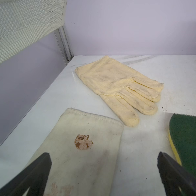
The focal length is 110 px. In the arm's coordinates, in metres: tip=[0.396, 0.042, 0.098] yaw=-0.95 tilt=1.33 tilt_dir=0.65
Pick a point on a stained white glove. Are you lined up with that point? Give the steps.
Stained white glove: pixel (86, 152)
Where the gripper would land if lowered straight down: (112, 184)
Error right in the image ~ -0.037 m
Error up in the image ~ 0.039 m
Image right, in the arm's axes = (cos(yaw), sin(yaw)) = (cos(-0.95), sin(-0.95)) = (0.582, -0.813)
Image up, in the arm's axes = (-sin(yaw), cos(yaw)) = (0.813, 0.582)
Move = error right * image right + error up * image up = -0.037 * (0.582, -0.813) + 0.039 * (0.813, 0.582) = (0.010, 0.053) m
Goal = tip + move = (0.396, 0.042) + (0.010, 0.053) = (0.406, 0.095) m
Length of the move = sqrt(0.010**2 + 0.053**2) = 0.054 m
Lined up (within 0.02 m)? 0.054 >= 0.02, so no
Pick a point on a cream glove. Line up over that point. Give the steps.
Cream glove: pixel (117, 85)
Where the gripper would land if lowered straight down: (112, 184)
Error right in the image ~ 0.023 m
Error up in the image ~ 0.190 m
Image right, in the arm's axes = (cos(yaw), sin(yaw)) = (cos(-0.95), sin(-0.95)) = (0.582, -0.813)
Image up, in the arm's axes = (-sin(yaw), cos(yaw)) = (0.813, 0.582)
Move = error right * image right + error up * image up = 0.023 * (0.582, -0.813) + 0.190 * (0.813, 0.582) = (0.168, 0.092) m
Goal = tip + move = (0.396, 0.042) + (0.168, 0.092) = (0.564, 0.134) m
Length of the move = sqrt(0.168**2 + 0.092**2) = 0.192 m
Lined up to begin with (within 0.02 m)? 0.192 >= 0.02, so no
